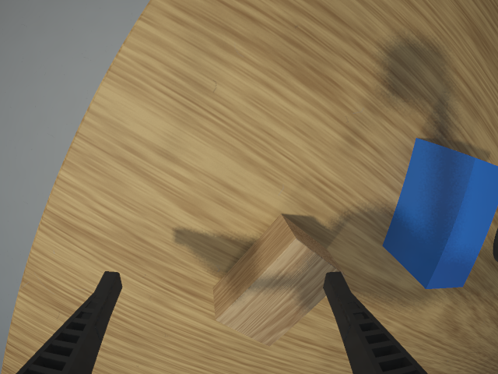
Determine the left-right offset of the block at pixel column 274, row 283 from the fingertips.
1. left by 3.2 centimetres
2. right by 3.2 centimetres
2
In 3D, how far are the fingertips from the block at pixel column 443, row 214?
1. 3.5 centimetres
2. 14.8 centimetres
3. 30.5 centimetres
4. 7.2 centimetres
2
The spot at pixel column 271, row 143: lateral and vertical shift needed to align the TCP?
1. right by 3.1 centimetres, down by 5.3 centimetres
2. right by 3.1 centimetres, up by 5.3 centimetres
3. left by 3.1 centimetres, down by 5.3 centimetres
4. left by 3.1 centimetres, up by 5.3 centimetres
2
In the end effector frame, what up/down move lines me up with the block at pixel column 274, row 283?
1. down by 2.5 centimetres
2. up by 2.5 centimetres
1
How far ahead, along the approach direction, is the block at pixel column 274, row 283 from the gripper fingers?
1. 1.4 centimetres
2. 6.3 centimetres
3. 13.1 centimetres
4. 3.0 centimetres
4
